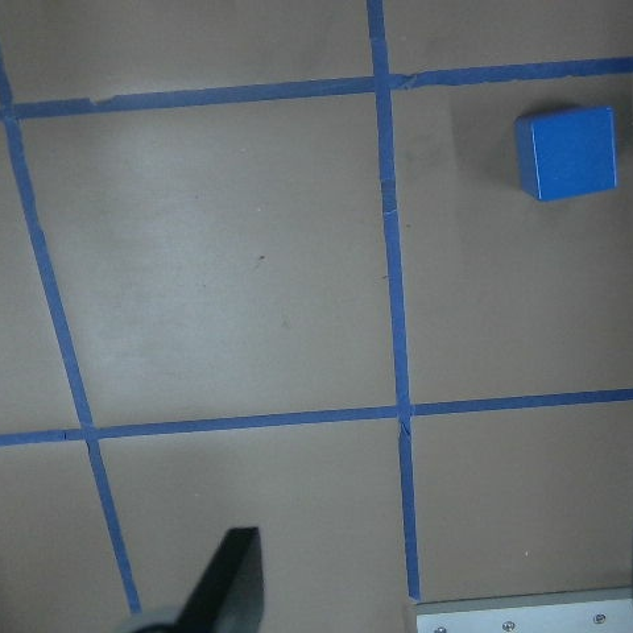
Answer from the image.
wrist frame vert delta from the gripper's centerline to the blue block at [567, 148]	5 in up
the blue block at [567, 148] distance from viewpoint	14 in
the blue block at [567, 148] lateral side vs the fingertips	Right
